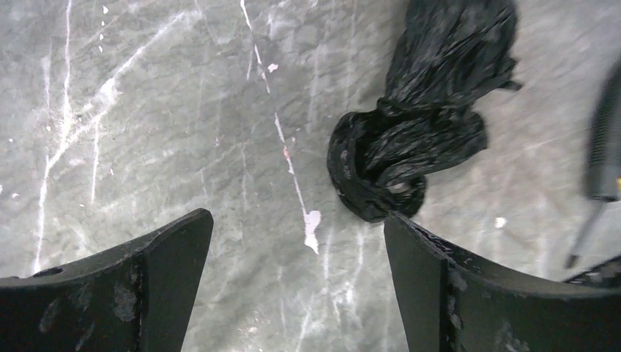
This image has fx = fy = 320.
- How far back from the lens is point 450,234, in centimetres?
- Around 27.5 centimetres
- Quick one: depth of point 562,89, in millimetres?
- Around 320 millimetres
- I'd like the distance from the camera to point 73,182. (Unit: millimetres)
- Around 216 millimetres
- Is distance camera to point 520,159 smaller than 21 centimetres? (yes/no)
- No
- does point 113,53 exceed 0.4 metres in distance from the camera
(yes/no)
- No
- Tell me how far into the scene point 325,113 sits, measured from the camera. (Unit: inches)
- Around 10.3 inches
